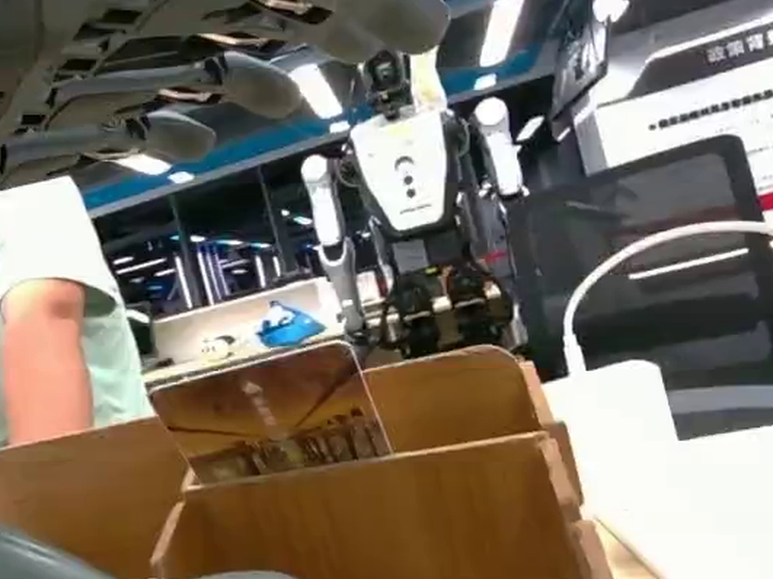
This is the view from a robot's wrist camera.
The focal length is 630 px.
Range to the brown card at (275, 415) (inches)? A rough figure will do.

6 inches

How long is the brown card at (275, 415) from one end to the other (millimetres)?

51 millimetres

